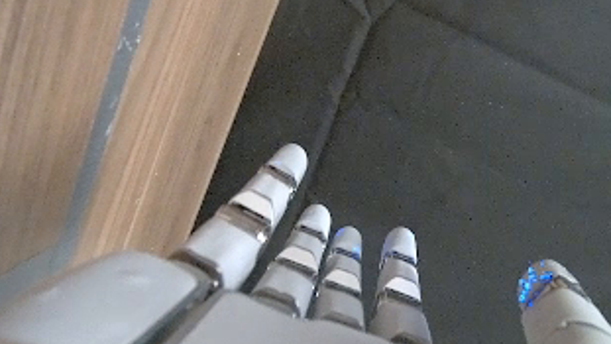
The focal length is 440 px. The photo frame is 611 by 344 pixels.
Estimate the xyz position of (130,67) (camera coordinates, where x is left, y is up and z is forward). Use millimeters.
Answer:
(88, 48, 249)

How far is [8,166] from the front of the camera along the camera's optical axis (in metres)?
0.193

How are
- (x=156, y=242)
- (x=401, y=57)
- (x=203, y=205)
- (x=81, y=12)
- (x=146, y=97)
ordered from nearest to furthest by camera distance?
(x=81, y=12)
(x=146, y=97)
(x=156, y=242)
(x=401, y=57)
(x=203, y=205)

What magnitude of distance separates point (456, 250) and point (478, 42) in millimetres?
230

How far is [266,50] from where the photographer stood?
0.498 meters

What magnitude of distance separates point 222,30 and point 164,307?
30.4 cm

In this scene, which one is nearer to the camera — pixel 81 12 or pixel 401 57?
pixel 81 12

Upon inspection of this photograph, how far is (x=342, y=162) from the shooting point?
0.519 metres

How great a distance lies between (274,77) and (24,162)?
32.8 cm

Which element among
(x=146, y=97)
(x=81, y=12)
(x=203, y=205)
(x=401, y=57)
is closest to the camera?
(x=81, y=12)

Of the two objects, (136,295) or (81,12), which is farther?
(81,12)

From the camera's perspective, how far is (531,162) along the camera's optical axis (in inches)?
19.10

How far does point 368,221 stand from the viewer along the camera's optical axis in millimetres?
532

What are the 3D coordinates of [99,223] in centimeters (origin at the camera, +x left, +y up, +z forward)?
(12.4, -3.1, 29.0)

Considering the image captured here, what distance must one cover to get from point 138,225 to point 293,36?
0.811 ft

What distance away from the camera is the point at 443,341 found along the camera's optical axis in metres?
0.559

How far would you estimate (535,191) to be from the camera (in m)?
0.492

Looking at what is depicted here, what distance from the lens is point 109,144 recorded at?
26.2 cm

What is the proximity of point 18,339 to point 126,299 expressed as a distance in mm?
14

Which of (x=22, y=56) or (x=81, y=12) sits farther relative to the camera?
(x=81, y=12)

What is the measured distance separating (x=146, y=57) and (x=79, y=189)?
0.074 meters

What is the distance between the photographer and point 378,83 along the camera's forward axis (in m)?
0.491

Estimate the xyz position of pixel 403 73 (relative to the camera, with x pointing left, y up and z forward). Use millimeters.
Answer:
(-111, 99, 484)
